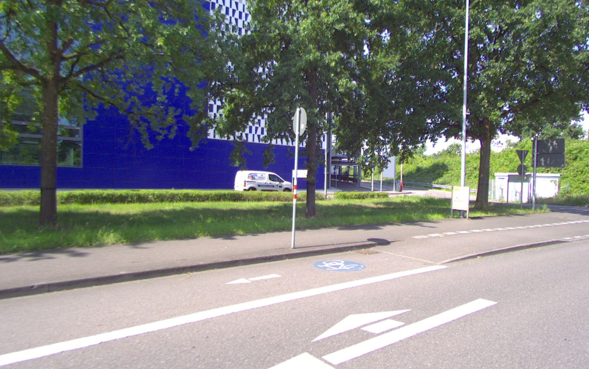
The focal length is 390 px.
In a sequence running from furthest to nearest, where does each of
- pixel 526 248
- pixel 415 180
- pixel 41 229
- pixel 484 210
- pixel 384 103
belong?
pixel 415 180 > pixel 484 210 > pixel 384 103 > pixel 41 229 > pixel 526 248

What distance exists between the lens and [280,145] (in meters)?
41.7

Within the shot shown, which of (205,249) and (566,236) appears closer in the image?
(205,249)

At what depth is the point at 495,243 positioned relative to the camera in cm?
952

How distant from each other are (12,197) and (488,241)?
1758 cm

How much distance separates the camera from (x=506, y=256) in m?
8.44

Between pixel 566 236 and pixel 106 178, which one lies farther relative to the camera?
pixel 106 178

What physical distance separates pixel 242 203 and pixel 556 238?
45.5 ft

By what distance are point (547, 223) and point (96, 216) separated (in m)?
16.9

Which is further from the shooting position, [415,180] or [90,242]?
[415,180]

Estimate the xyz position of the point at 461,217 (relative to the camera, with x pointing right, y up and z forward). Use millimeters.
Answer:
(6629, -1266, 15313)

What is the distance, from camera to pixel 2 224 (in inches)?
458

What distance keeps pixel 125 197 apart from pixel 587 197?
30753 mm

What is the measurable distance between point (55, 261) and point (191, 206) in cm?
1181

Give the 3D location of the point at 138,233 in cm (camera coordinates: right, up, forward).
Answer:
(-358, -109, 909)

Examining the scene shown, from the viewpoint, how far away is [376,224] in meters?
12.4

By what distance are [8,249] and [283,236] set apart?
18.2ft

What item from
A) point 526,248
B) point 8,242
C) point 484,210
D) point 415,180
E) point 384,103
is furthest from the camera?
point 415,180

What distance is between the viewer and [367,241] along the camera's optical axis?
9412 mm

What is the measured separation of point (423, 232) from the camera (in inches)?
438

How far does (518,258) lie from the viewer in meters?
8.24

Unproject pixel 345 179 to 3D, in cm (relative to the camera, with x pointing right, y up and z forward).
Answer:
(1012, 90, 7659)

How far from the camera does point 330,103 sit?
15488 mm
